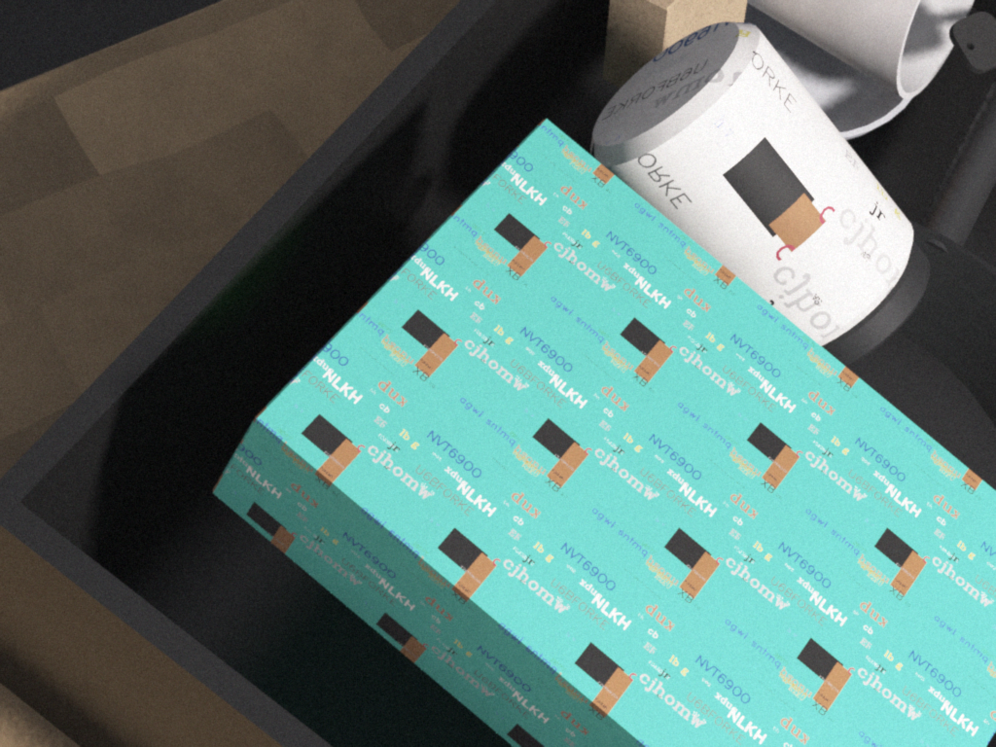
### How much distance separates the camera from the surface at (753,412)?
36.0 inches.

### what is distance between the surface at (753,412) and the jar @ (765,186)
4.6 inches.

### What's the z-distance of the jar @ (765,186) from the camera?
38.8 inches.

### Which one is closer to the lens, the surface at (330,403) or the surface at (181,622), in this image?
The surface at (330,403).

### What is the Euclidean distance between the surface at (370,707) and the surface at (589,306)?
8.9 inches.

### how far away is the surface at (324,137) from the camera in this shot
45.5 inches.

